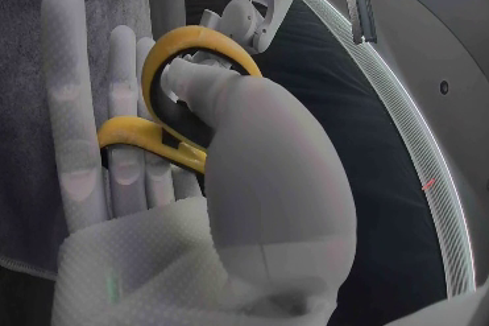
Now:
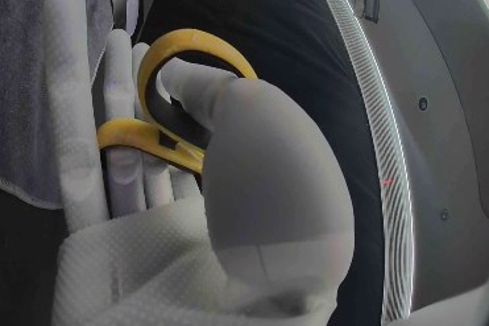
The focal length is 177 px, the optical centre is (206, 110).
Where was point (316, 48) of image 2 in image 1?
[331, 81]
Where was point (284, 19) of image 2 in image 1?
[294, 67]
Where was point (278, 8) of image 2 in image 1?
[287, 58]
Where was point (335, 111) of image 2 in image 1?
[362, 136]
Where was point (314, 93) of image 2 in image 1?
[337, 127]
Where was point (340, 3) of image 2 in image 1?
[342, 26]
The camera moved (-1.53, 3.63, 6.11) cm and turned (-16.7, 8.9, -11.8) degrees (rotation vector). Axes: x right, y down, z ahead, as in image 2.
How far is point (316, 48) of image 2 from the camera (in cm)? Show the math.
Match in image 1: (331, 81)
Lens distortion: too large to triangulate
Estimated depth ≈ 118.7 cm
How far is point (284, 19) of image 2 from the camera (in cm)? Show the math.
Match in image 1: (294, 67)
Lens distortion: too large to triangulate
Estimated depth ≈ 118.7 cm
